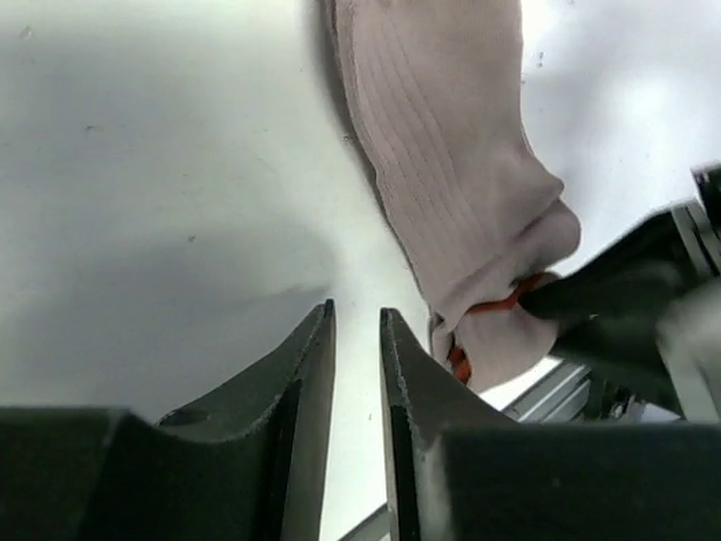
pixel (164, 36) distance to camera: 117 mm
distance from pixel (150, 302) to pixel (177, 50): 59 mm
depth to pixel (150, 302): 132 mm
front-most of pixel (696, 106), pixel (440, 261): Pixel (440, 261)
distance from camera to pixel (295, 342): 114 mm
